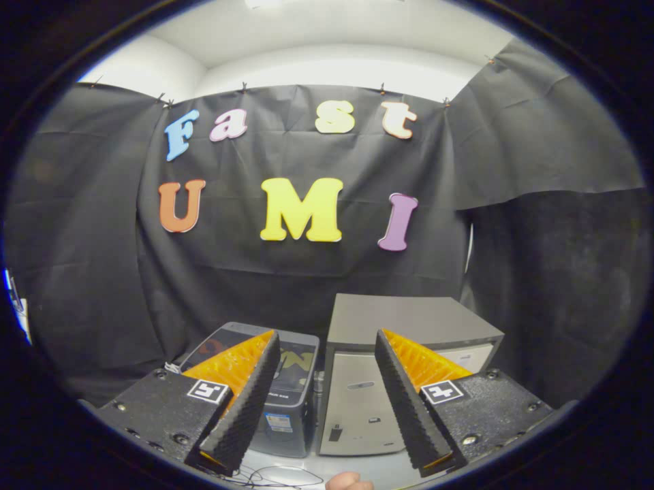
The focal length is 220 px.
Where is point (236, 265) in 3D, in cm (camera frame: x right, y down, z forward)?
(-36.6, 9.5, 83.5)

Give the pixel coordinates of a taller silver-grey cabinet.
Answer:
(400, 320)

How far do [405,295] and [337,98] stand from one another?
1.064 m

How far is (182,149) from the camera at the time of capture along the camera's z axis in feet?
2.586

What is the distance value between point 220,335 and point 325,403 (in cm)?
43.5

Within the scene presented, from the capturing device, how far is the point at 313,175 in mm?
812

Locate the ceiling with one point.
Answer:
(325, 41)

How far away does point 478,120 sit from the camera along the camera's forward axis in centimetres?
60.7

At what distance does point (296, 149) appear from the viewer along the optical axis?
0.804m

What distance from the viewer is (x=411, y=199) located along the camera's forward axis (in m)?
0.828

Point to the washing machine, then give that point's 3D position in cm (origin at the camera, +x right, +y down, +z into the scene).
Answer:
(291,401), at (-9.3, 45.6, 40.9)

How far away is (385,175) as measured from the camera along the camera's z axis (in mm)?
822

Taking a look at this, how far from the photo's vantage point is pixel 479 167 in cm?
69.3

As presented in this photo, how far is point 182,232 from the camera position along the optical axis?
82.7cm

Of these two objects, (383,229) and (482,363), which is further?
(383,229)

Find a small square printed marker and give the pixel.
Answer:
(208,390)

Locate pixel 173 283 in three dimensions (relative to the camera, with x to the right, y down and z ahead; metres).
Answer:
(-0.731, 0.205, 0.838)

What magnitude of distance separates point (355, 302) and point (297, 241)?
0.368 m

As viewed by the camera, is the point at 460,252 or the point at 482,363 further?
the point at 460,252

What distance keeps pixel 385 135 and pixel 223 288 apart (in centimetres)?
102.4

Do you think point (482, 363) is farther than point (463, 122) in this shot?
No
